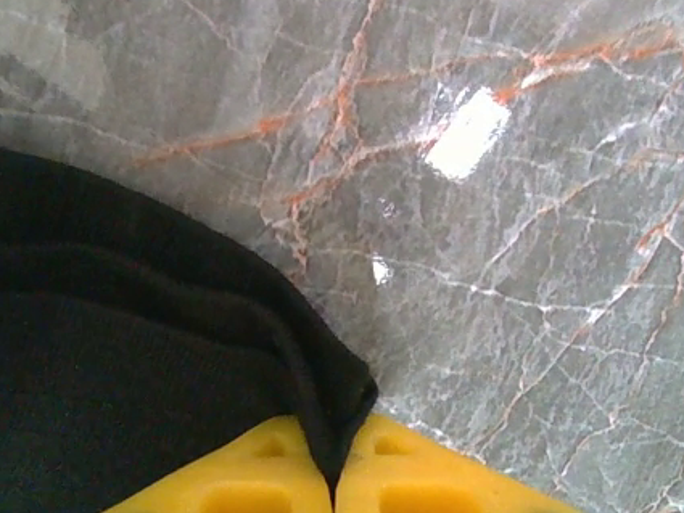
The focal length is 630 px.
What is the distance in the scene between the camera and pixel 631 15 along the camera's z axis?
90mm

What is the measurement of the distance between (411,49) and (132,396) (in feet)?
0.206

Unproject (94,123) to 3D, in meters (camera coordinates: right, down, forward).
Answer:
(-0.032, -0.017, 0.079)

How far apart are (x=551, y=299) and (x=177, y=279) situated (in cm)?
6.1

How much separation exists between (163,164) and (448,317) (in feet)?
0.165

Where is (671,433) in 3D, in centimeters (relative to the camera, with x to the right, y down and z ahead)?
(6.4, 3.4, 12.4)

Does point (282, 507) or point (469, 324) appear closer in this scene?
point (282, 507)

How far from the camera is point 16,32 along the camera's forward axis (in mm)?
73

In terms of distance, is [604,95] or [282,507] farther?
[604,95]

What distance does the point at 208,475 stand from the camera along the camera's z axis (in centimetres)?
7.4

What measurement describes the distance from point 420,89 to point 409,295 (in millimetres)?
32

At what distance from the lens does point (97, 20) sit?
7.5 cm

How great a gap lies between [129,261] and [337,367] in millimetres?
35

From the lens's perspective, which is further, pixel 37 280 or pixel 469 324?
pixel 469 324

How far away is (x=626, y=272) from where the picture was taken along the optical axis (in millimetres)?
107

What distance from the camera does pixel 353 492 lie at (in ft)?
0.230

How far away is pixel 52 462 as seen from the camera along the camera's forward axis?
0.301 feet

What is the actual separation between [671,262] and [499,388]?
3.7 centimetres

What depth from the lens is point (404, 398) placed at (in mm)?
107

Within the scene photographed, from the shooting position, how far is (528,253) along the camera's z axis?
0.333ft

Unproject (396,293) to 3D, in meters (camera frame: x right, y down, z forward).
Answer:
(0.008, 0.006, 0.099)
